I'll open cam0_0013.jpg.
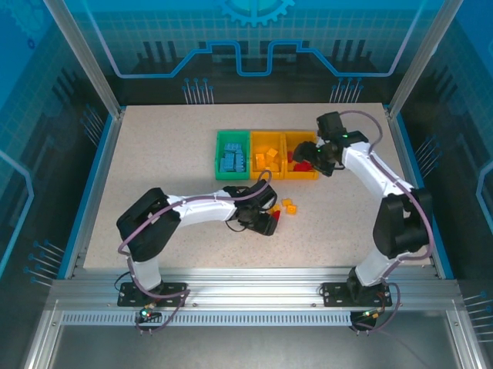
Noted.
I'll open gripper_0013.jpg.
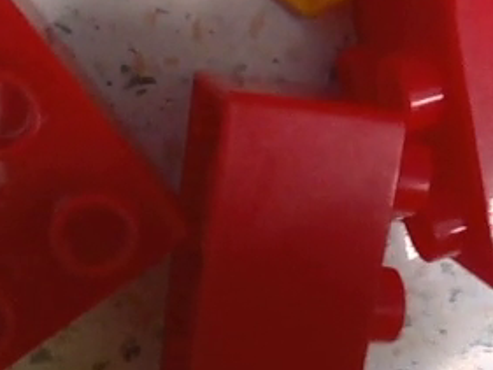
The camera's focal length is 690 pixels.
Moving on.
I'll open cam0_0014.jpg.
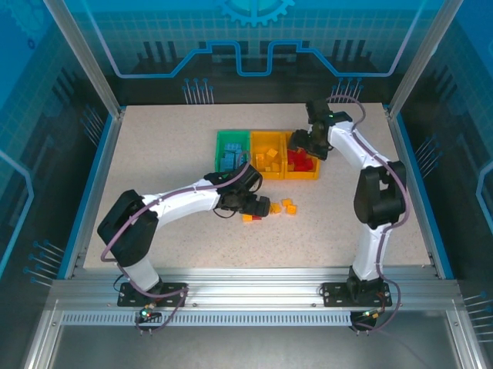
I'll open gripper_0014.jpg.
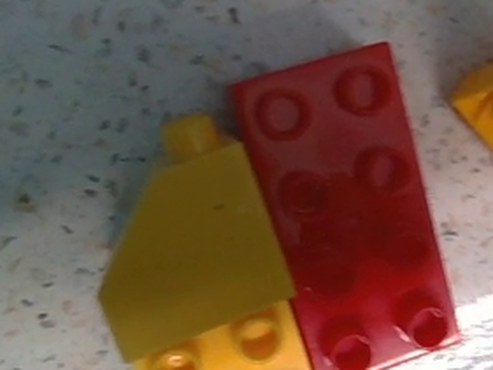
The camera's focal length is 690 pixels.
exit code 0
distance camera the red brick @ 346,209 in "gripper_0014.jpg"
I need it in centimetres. approximately 13.0 centimeters
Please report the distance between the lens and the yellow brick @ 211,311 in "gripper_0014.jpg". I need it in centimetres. approximately 11.8 centimeters
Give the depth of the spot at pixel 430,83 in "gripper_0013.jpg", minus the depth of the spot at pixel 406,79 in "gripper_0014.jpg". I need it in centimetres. -7.6 centimeters
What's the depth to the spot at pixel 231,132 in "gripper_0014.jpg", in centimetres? approximately 14.5 centimeters
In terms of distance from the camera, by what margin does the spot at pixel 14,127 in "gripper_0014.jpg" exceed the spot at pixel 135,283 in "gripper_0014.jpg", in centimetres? approximately 2.4 centimeters
